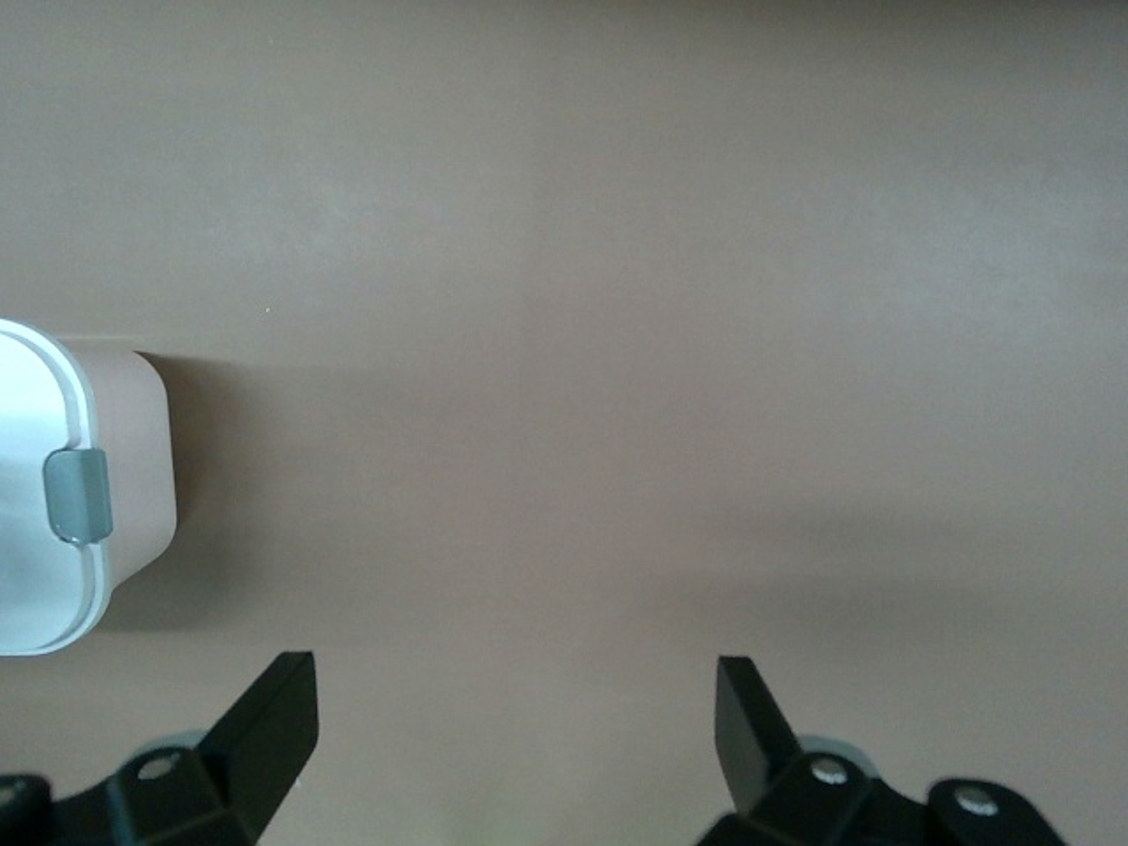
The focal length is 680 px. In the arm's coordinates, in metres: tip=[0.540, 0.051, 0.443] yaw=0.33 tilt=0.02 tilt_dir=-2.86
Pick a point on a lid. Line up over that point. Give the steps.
Lid: at (57, 524)
Spot straight below the gripper: (563, 436)
Gap right in the picture ≈ -0.326 m
Gap up in the picture ≈ -0.031 m
Picture right, in the arm's axes = (cos(yaw), sin(yaw)) = (cos(0.33), sin(0.33)) = (0.946, 0.324)
Picture up, in the arm's axes = (-sin(yaw), cos(yaw)) = (-0.324, 0.946)
Move = gap right · picture right + gap up · picture up = -0.326 · (0.946, 0.324) + (-0.031) · (-0.324, 0.946) = (-0.298, -0.135) m
Goal = tip + move = (0.540, 0.051) + (-0.298, -0.135) = (0.242, -0.084) m
Distance to move = √((-0.298)² + (-0.135)²) = 0.327 m
Lined up to begin with (within 0.02 m)? 0.327 ≥ 0.02, so no
